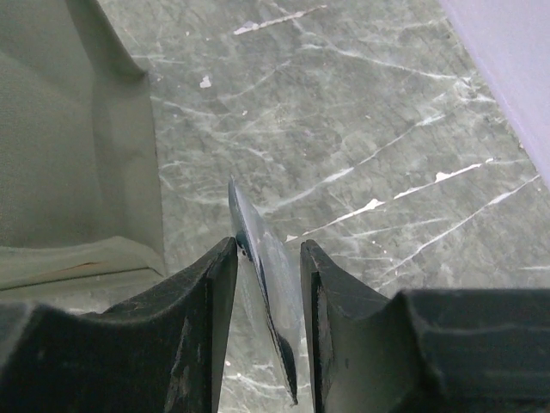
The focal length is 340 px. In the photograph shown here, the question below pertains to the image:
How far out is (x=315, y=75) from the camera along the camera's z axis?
347 mm

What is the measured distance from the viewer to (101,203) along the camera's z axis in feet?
0.740

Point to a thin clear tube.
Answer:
[265, 258]

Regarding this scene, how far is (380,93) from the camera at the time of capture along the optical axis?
34.3 centimetres

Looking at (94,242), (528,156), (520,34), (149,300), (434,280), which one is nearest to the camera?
(149,300)

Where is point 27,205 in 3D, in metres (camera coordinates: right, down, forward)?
(-0.115, 0.001, 0.151)

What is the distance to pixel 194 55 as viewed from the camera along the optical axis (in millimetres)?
352

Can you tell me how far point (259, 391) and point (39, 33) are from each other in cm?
29.0

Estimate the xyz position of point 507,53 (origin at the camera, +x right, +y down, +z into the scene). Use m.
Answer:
(0.233, -0.155, 0.345)

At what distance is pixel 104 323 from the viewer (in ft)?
0.132

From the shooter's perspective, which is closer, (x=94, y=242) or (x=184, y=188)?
(x=94, y=242)

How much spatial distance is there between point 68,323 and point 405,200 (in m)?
0.317

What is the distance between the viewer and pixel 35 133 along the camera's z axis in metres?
0.163

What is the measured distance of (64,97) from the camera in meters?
0.190

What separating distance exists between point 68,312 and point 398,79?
37.1 cm

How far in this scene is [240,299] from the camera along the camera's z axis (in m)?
0.298

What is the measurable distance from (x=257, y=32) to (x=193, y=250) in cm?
23.8

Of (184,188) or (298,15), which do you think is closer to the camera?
(184,188)
